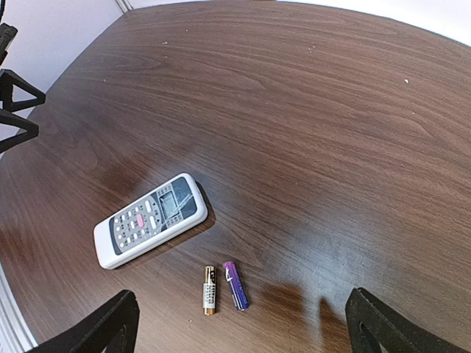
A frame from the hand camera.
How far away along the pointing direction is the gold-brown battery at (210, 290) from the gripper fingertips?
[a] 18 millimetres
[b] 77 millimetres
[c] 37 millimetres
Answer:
[b] 77 millimetres
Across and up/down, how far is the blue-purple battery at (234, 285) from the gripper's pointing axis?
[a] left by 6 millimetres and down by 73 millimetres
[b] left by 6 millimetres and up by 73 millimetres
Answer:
[a] left by 6 millimetres and down by 73 millimetres
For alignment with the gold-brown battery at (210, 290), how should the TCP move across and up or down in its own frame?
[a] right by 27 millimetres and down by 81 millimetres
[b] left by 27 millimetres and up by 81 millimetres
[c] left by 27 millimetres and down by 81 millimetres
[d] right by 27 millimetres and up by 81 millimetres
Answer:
[c] left by 27 millimetres and down by 81 millimetres
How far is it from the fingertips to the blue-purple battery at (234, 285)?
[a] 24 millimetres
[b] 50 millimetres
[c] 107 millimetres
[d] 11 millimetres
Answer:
[c] 107 millimetres
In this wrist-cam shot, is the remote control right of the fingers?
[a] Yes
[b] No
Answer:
[b] No
